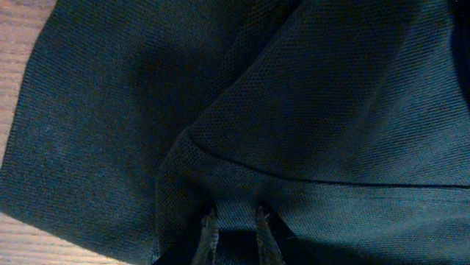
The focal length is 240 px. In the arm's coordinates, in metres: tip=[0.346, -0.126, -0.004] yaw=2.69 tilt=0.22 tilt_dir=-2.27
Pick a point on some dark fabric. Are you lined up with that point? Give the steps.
Dark fabric: at (284, 103)
Where the gripper would land: (234, 215)
Error right in the image ≈ 0.018 m
Error up in the image ≈ 0.045 m
Image right, in the arm's axes = (cos(yaw), sin(yaw)) = (cos(2.69), sin(2.69)) = (-0.900, 0.436)
Image up, in the arm's axes = (-sin(yaw), cos(yaw)) = (-0.436, -0.900)
Move = error right × image right + error up × image up = 0.018 × (-0.900, 0.436) + 0.045 × (-0.436, -0.900) = (-0.036, -0.033) m
Goal = tip + move = (0.346, -0.126) + (-0.036, -0.033) = (0.310, -0.159) m
Length of the move = √((-0.036)² + (-0.033)²) = 0.049 m
Lined up (within 0.02 m)? 0.049 ≥ 0.02, so no
